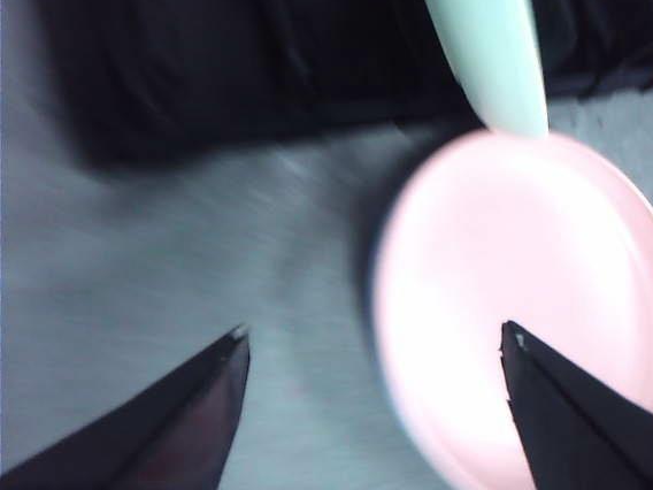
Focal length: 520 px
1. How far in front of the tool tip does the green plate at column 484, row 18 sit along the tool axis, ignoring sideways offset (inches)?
3
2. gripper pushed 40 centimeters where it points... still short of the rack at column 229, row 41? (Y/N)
N
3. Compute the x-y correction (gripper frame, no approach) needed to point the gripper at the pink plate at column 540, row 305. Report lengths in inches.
right 4 and down 3
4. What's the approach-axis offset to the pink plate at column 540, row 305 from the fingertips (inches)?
6
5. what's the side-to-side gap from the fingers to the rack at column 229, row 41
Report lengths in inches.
left 3
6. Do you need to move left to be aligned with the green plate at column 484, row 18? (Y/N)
N
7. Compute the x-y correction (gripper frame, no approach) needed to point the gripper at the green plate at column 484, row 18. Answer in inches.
right 1 and up 3
